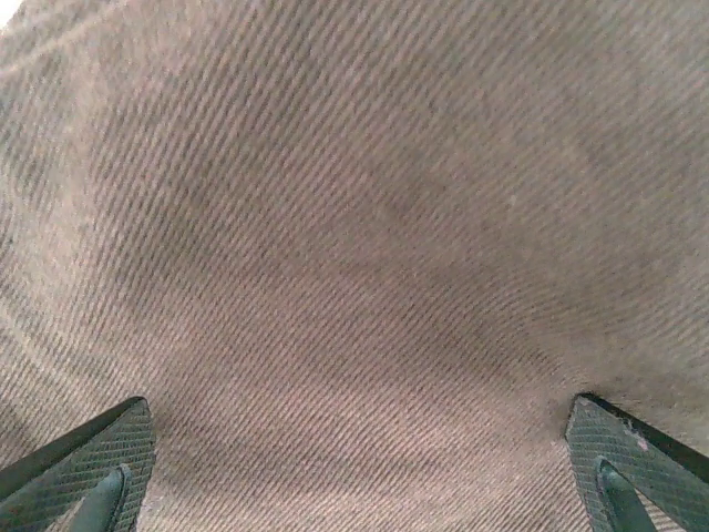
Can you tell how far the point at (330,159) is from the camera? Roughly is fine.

0.09 meters

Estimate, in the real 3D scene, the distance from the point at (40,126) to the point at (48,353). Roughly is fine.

0.06 meters

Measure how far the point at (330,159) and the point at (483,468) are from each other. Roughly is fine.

0.09 meters

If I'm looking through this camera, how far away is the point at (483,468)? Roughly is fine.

0.11 meters

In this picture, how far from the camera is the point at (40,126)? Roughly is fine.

0.09 meters

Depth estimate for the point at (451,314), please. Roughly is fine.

0.10 meters

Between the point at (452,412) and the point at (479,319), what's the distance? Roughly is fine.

0.03 meters

